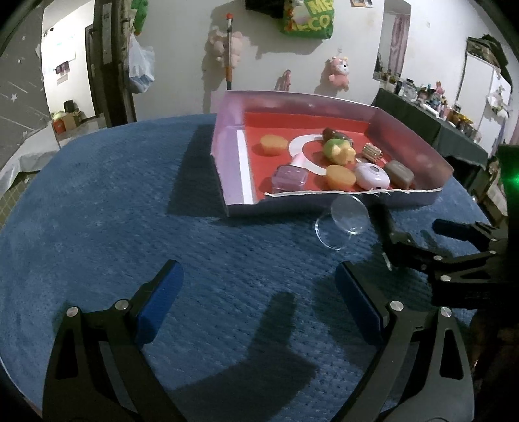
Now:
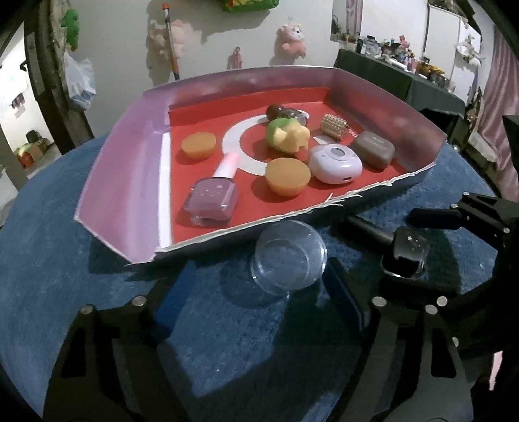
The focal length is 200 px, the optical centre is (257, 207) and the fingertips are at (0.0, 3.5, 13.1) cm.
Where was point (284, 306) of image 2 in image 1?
[335, 256]
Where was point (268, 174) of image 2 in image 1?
[327, 172]
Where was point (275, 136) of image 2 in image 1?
[333, 150]
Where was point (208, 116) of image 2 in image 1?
[275, 125]
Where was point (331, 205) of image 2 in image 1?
[372, 195]
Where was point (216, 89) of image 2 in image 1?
[281, 105]
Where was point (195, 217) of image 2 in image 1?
[277, 188]
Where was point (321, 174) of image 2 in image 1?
[362, 181]
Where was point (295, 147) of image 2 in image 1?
[345, 160]
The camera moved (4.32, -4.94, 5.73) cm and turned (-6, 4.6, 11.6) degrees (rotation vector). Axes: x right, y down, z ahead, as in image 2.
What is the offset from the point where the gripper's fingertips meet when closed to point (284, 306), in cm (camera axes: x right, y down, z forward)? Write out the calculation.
In image 1: (335, 256)
Lens distortion: small
Corrected for the turn = (335, 256) rotated by (6, -4.6, -11.6) degrees = (322, 219)
Disparity in y = 219 − 306 = -87 px
Pixels from centre = 219 − 207 = 12 px
Depth = (focal length × move down − pixels from centre × move ahead) / disparity = (200 × (-4.94) − 12 × 5.73) / (-87) = (-988 − 68.76) / (-87) = -1056.76 / (-87) = 12.1 cm
Right of the camera ≈ 1.8 cm
Down from the camera ≈ 6.6 cm
From the fingertips = (right, down, depth) − fingertips = (1.8, 6.6, 12.1) − (0.0, 3.5, 13.1) = (1.8, 3.1, -1.0) cm
Would closing now pinch that exact spot? no
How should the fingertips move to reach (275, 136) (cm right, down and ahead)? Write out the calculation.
In image 1: (333, 150)
Lens distortion: too large to triangulate
Depth ≈ 18.5 cm
Right of the camera ≈ 1.7 cm
Down from the camera ≈ -6.8 cm
From the fingertips = (right, down, depth) − fingertips = (1.7, -6.8, 18.5) − (0.0, 3.5, 13.1) = (1.7, -10.3, 5.4) cm
Would closing now pinch that exact spot? no
